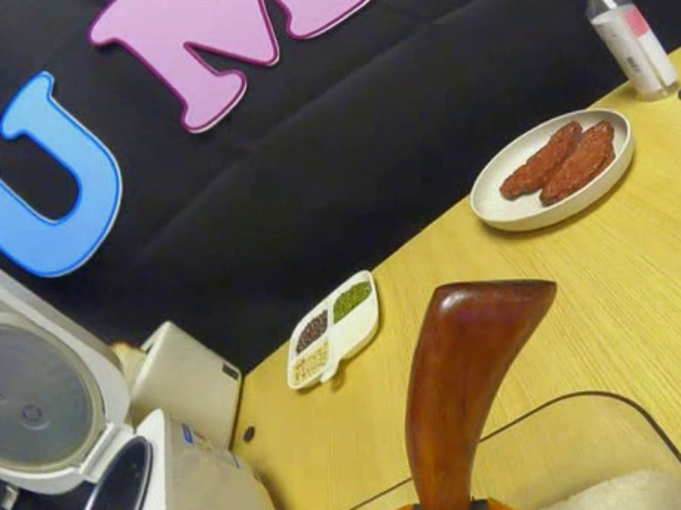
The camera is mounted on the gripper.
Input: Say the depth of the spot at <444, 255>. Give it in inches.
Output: 21.2 inches
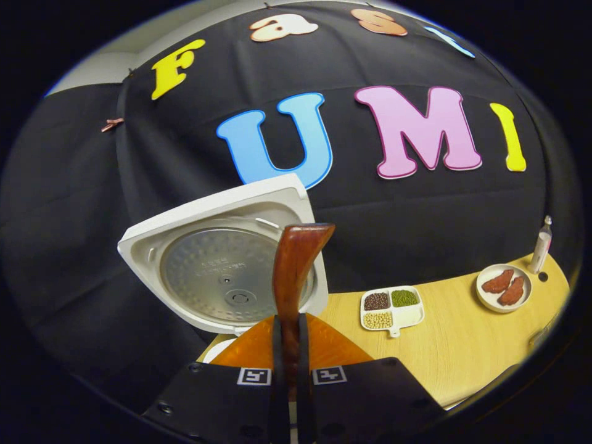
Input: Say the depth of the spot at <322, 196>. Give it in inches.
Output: 21.3 inches
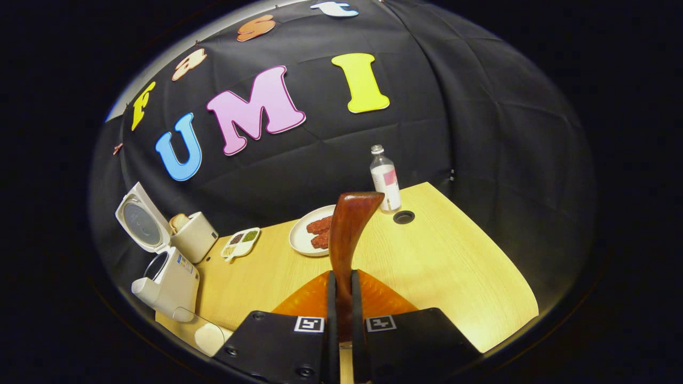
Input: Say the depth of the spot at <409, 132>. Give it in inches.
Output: 23.0 inches
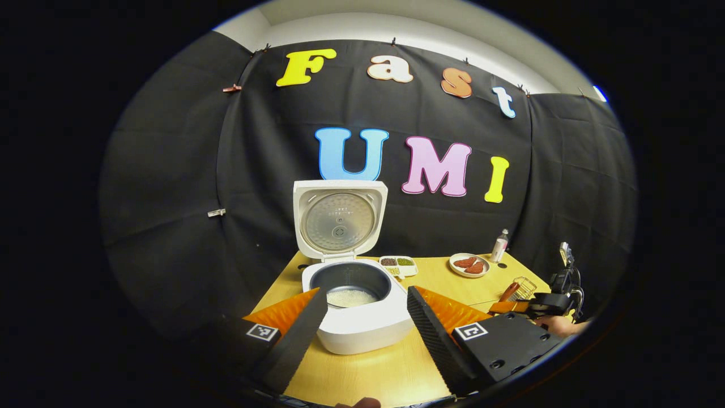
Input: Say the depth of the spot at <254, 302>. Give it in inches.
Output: 32.6 inches
